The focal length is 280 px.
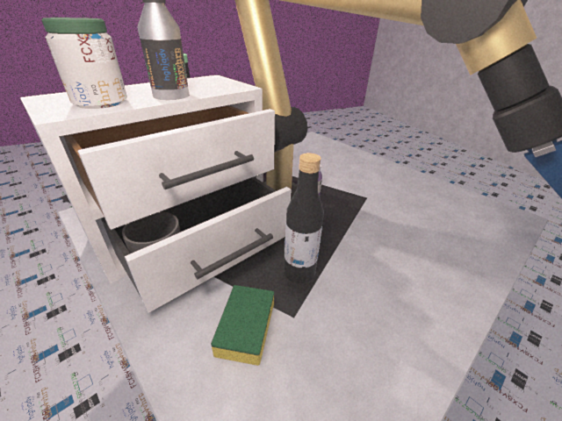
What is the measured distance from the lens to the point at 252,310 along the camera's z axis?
1.391 feet

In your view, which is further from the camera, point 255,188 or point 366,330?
point 255,188

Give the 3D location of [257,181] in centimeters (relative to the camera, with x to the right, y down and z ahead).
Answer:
(-4.8, -6.1, 59.1)

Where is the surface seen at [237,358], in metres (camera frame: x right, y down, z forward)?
(-0.059, 0.201, 0.386)

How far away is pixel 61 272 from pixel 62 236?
0.30m

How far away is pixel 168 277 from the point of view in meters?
0.42

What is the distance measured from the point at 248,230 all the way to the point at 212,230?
0.07 meters

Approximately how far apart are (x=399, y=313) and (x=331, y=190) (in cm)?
38.9

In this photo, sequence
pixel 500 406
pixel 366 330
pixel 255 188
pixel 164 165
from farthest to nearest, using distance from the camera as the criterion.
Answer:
1. pixel 500 406
2. pixel 255 188
3. pixel 366 330
4. pixel 164 165

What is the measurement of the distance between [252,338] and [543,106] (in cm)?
42.5

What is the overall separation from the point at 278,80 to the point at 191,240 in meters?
0.36

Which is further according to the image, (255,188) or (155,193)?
(255,188)

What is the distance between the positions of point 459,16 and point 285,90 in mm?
343

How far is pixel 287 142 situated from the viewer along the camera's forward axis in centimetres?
60.2

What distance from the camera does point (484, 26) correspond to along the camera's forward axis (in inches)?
11.16

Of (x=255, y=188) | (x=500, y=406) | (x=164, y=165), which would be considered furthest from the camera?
(x=500, y=406)

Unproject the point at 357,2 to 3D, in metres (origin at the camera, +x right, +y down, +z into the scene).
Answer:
(0.102, -0.278, 0.378)

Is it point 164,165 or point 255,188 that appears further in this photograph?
point 255,188

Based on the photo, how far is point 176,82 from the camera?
435 millimetres

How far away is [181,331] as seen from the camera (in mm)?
430

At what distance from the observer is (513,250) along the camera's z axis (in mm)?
601

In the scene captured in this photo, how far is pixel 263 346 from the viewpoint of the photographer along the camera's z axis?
406mm

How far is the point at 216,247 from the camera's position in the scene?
0.47m
